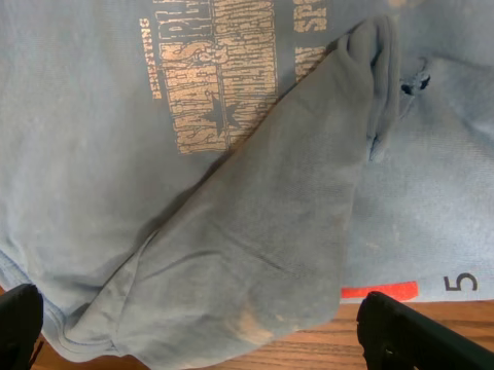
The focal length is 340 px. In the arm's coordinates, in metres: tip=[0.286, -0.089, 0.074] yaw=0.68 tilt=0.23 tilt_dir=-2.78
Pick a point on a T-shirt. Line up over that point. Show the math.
T-shirt: at (244, 159)
Going straight down, the gripper lands at: (232, 206)
Error right in the picture: about 0.003 m
Error up in the picture: about 0.021 m
Picture right, in the arm's axes = (cos(yaw), sin(yaw)) = (cos(0.68), sin(0.68)) = (0.778, 0.629)
Picture up, in the arm's axes = (-sin(yaw), cos(yaw)) = (-0.629, 0.778)
Move = error right * picture right + error up * picture up = 0.003 * (0.778, 0.629) + 0.021 * (-0.629, 0.778) = (-0.011, 0.018) m
New position = tip + move = (0.286, -0.089) + (-0.011, 0.018) = (0.275, -0.071) m
Distance to move = sqrt((-0.011)^2 + 0.018^2) = 0.021 m
Lined up already (within 0.02 m)? 0.021 >= 0.02, so no
